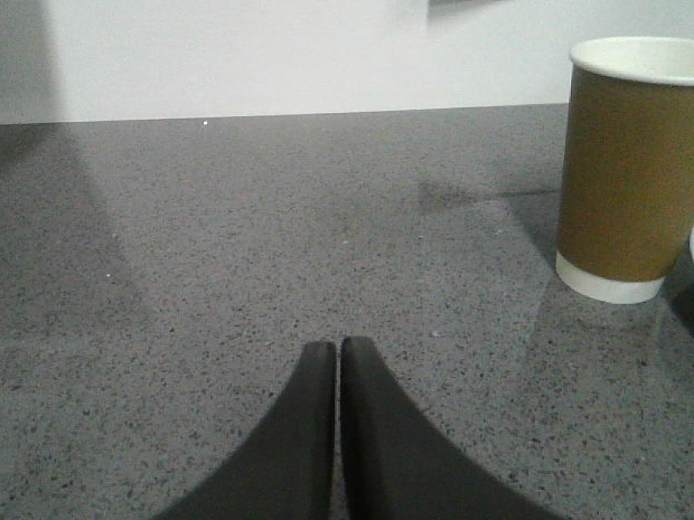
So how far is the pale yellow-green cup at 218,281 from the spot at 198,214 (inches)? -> I don't see the pale yellow-green cup anywhere in the frame.
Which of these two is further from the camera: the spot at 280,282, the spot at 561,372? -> The spot at 280,282 is the more distant one.
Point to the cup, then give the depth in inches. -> 627,160, 10.4 inches
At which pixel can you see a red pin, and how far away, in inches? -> I don't see a red pin.
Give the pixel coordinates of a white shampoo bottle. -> I'd need a view that shows the white shampoo bottle, and this one doesn't.
